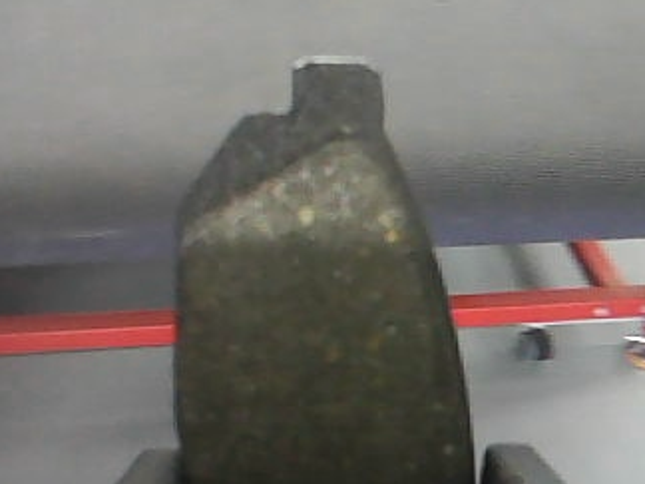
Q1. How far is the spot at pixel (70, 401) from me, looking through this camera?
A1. 1667 mm

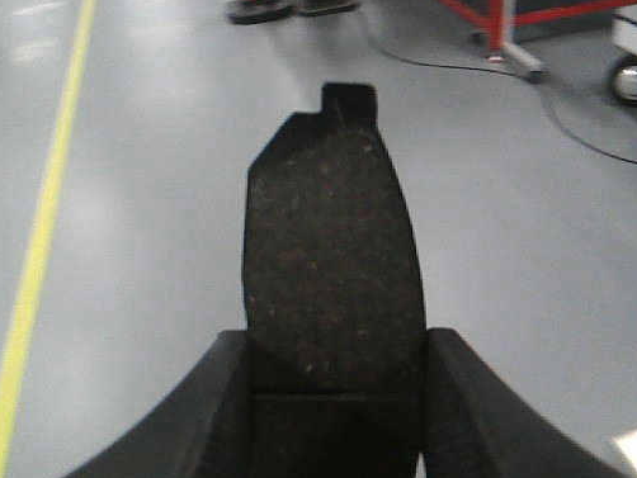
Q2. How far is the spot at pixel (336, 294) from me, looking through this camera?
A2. 119 mm

